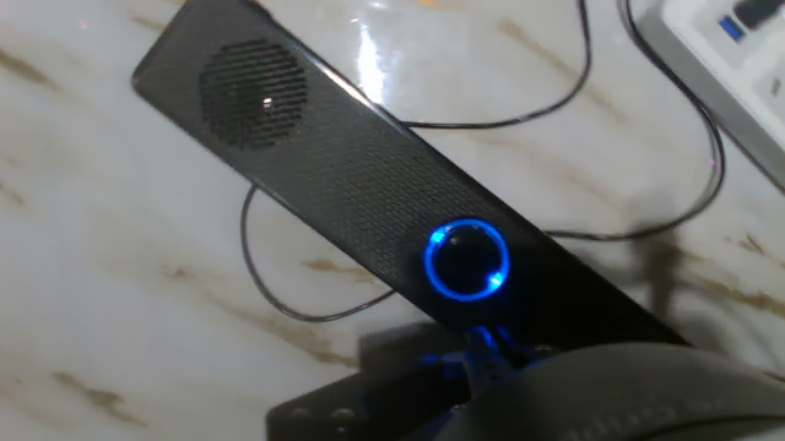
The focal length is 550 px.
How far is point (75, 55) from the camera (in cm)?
28.3
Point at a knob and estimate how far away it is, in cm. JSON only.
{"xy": [467, 255], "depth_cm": 23.7}
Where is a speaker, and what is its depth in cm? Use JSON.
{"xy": [229, 75], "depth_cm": 23.0}
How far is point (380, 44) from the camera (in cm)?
28.3
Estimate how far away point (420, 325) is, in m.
0.299
